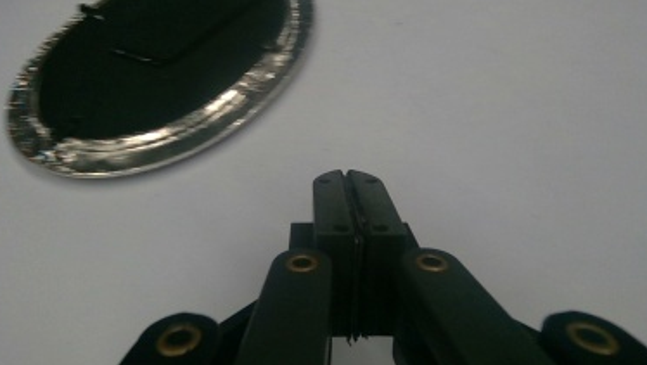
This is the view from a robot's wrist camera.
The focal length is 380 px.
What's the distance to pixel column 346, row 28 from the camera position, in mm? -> 201 millimeters
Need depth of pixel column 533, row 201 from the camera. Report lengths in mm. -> 141 millimeters
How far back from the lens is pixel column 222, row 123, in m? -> 0.159 meters
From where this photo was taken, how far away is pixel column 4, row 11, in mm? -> 206 millimeters
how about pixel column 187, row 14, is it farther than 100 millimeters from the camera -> Yep
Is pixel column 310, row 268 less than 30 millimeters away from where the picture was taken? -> Nope
